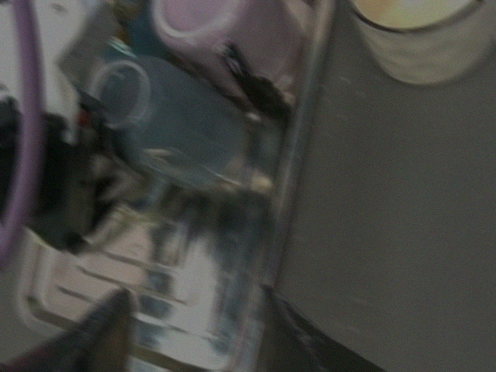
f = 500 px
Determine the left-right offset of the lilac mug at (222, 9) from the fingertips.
right: 1.3cm
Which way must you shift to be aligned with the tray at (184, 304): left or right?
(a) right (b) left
b
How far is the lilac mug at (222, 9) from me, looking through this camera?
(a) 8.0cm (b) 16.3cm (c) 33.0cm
c
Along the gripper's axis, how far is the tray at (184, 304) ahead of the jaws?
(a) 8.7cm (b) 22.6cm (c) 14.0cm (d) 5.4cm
c
